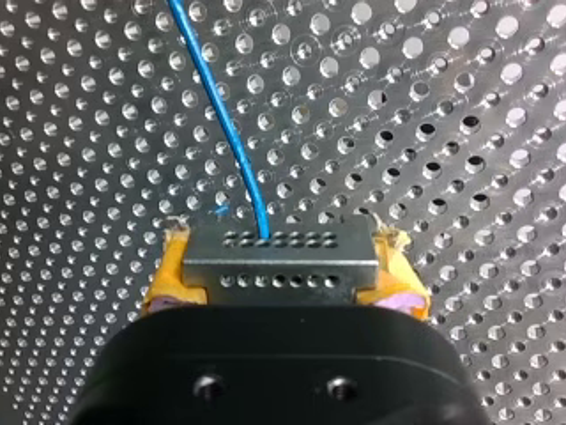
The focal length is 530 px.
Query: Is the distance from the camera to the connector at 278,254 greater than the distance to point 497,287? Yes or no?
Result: no
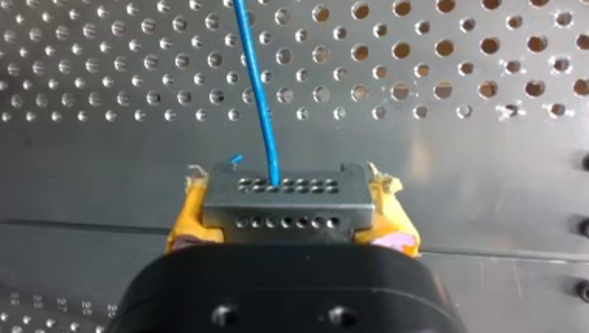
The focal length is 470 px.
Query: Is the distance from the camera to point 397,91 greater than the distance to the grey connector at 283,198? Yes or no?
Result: yes
